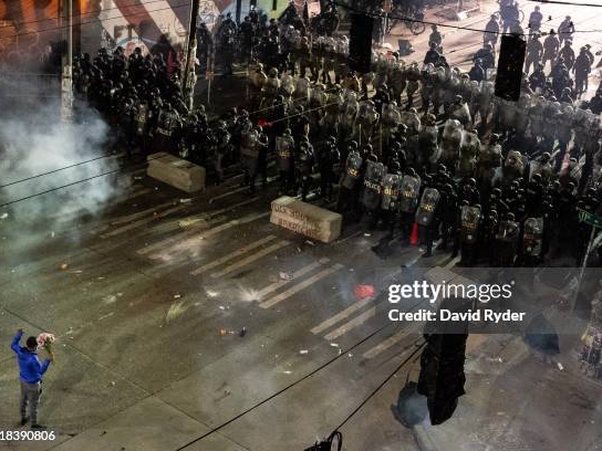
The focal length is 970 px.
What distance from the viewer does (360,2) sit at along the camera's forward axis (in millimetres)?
33382

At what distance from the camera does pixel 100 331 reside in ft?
48.9

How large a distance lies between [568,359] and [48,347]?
26.0 feet

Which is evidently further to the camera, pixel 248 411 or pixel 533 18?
pixel 533 18

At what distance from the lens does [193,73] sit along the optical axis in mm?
21879

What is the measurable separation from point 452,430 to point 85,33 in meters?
16.8

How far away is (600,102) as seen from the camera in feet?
78.9

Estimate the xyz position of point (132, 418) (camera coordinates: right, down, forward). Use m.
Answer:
(-2.23, 2.55, 12.89)

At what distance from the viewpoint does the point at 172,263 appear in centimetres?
1705

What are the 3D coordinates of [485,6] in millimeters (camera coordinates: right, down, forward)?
(7532, -8980, 39713)

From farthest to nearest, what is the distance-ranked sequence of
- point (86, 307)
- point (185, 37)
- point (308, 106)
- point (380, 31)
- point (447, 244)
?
point (380, 31) > point (185, 37) > point (308, 106) > point (447, 244) > point (86, 307)

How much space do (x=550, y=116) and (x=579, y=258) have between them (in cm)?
584

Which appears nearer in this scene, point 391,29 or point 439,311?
point 439,311

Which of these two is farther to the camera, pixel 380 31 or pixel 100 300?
pixel 380 31

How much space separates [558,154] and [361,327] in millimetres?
9240

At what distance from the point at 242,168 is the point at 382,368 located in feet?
25.3

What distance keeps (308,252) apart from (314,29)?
1488cm

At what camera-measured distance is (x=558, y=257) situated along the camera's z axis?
17.8 meters

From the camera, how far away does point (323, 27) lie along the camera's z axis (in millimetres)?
31102

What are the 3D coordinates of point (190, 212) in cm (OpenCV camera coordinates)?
(-215, -25, 1903)

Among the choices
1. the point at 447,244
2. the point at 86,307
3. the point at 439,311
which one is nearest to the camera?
the point at 439,311

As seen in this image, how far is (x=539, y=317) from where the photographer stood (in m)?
15.5

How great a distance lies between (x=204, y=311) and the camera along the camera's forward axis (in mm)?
15679
